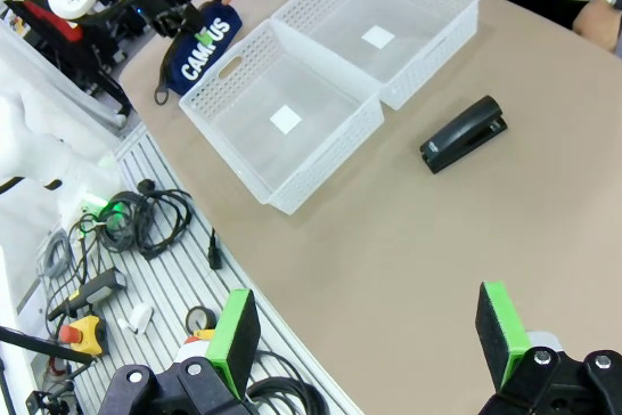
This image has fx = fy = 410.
| the navy pouch at <187, 58> camera distance (millimeters) | 734 |
| the black stapler len (millimeters) | 116 |
| depth at the black stapler (millimeters) | 493 |
